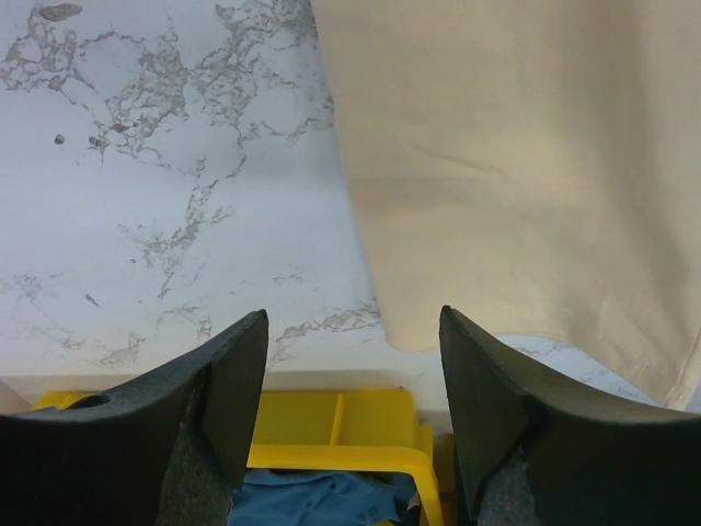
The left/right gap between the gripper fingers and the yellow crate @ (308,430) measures 3.2 centimetres to the left.
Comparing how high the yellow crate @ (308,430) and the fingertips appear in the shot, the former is lower.
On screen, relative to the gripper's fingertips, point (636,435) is lower.
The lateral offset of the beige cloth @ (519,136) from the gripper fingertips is 7.0 centimetres to the right.
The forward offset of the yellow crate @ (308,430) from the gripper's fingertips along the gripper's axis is 2.0 centimetres.
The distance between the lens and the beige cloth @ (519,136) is 17.8 centimetres.
